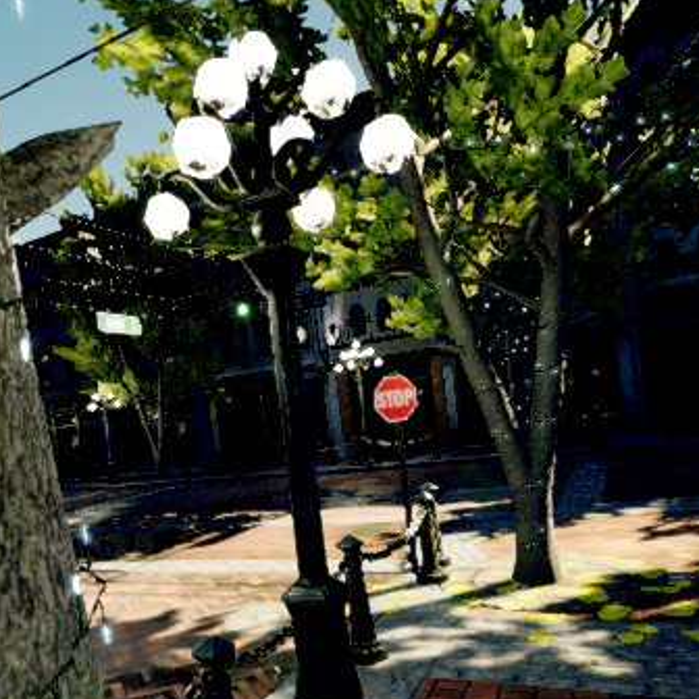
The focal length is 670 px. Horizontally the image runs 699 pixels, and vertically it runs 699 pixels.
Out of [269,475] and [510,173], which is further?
[269,475]

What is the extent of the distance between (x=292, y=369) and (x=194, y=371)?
63.0 feet

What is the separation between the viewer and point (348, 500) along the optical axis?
13735 millimetres

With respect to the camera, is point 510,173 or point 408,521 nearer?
point 510,173

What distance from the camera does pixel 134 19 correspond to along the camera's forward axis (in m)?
5.72

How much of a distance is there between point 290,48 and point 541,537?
4653mm

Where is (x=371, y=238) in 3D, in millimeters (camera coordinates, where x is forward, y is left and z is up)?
(6278, -136, 933)

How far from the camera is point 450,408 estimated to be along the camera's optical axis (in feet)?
76.3

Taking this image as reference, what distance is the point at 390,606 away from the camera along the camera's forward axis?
18.6ft

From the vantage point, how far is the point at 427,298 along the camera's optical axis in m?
17.9

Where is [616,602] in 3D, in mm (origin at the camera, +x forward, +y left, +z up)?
(5400, -2041, -2002)

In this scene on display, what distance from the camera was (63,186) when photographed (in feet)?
3.01

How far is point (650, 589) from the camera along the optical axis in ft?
18.6

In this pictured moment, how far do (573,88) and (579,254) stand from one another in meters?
2.17

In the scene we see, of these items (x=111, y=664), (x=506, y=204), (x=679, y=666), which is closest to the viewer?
(x=679, y=666)

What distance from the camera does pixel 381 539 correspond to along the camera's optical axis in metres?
9.30

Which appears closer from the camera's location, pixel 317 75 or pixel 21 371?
pixel 21 371

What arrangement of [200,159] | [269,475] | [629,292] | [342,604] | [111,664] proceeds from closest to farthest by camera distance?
[200,159], [342,604], [111,664], [269,475], [629,292]

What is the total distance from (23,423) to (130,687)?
4.66 metres

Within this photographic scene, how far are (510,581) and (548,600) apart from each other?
0.66 m

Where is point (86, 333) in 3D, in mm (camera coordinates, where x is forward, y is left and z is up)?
(22132, 9100, 545)

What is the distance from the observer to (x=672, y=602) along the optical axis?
5424 mm

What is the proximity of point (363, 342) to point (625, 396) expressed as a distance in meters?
7.95
